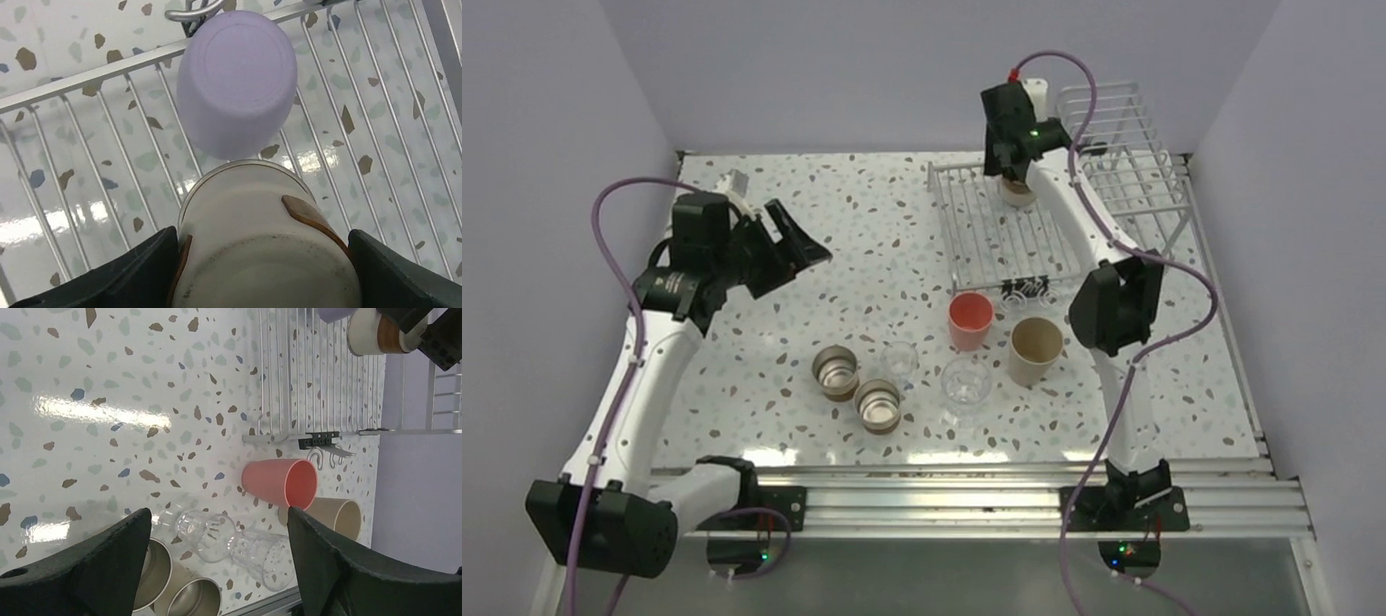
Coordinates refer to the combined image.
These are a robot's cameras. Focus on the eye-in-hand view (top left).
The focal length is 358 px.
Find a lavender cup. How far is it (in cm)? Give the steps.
Pixel: (235, 81)
Endpoints: (178, 68), (292, 101)
Size in the image = sqrt((292 - 178)^2 + (101 - 68)^2) = 119 px
Real size ≈ 6.0 cm
Depth = focal length * real size / size in the image = 358 * 6.0 / 119 = 18.1 cm
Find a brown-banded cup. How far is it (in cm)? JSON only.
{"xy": [265, 281], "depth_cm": 11.0}
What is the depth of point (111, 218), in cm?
30.4
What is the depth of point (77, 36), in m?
0.297
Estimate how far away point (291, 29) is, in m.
0.323
